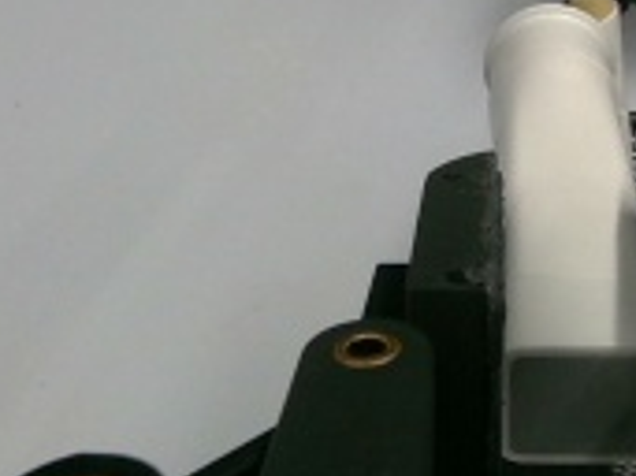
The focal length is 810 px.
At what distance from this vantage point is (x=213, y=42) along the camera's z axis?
380 mm

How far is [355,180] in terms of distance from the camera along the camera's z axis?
1.059ft

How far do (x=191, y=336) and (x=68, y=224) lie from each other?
69 millimetres

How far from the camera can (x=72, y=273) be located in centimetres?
30.4

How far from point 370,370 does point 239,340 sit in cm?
21.6

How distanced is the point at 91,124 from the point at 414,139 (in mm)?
130

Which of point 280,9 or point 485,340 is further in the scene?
point 280,9

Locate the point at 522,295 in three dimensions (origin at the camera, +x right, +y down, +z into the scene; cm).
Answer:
(2.4, 0.7, 9.2)

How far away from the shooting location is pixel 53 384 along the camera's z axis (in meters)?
0.28

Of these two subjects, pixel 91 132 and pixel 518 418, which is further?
pixel 91 132

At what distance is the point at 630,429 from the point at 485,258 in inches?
1.14

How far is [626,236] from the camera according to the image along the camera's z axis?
99mm

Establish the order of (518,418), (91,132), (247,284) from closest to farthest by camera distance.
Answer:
(518,418), (247,284), (91,132)

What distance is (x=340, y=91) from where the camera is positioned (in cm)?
35.6

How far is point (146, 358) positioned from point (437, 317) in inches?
8.52

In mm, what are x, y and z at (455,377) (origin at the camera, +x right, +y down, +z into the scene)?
(13, 13, 78)

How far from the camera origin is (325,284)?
0.962 ft

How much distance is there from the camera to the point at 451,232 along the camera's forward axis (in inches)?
3.40

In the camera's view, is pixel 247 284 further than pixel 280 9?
No

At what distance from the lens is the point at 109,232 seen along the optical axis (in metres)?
0.32

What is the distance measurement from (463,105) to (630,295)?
0.869 feet

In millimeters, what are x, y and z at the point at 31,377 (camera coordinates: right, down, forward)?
(-86, 42, 281)

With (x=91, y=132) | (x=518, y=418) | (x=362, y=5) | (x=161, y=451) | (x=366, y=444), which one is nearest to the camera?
(x=366, y=444)
